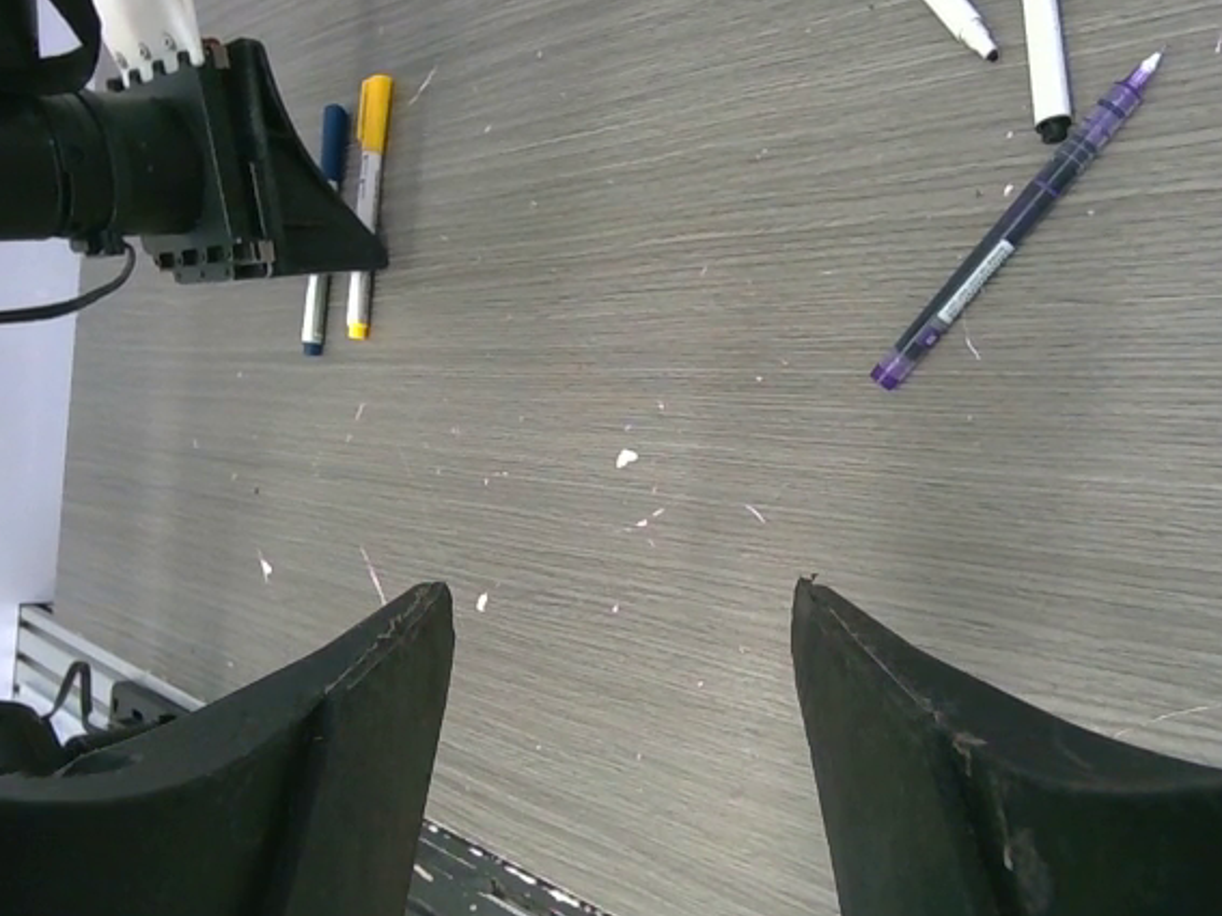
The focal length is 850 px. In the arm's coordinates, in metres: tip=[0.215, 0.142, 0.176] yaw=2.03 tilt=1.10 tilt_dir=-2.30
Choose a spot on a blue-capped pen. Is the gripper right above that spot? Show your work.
Blue-capped pen: pixel (332, 117)
Going straight down, the gripper lands at: (914, 584)
Gap right in the picture ≈ -0.308 m
Gap up in the picture ≈ 0.261 m
Picture right, in the arm's axes = (cos(yaw), sin(yaw)) = (cos(2.03), sin(2.03)) = (-0.443, 0.896)
Picture up, in the arm's axes = (-sin(yaw), cos(yaw)) = (-0.896, -0.443)
Move = gap right * picture right + gap up * picture up = -0.308 * (-0.443, 0.896) + 0.261 * (-0.896, -0.443) = (-0.097, -0.392) m
Target = tip + move = (0.215, 0.142) + (-0.097, -0.392) = (0.118, -0.250) m
Length of the move = sqrt((-0.097)^2 + (-0.392)^2) = 0.404 m
Lined up (within 0.02 m)? 0.404 >= 0.02, so no
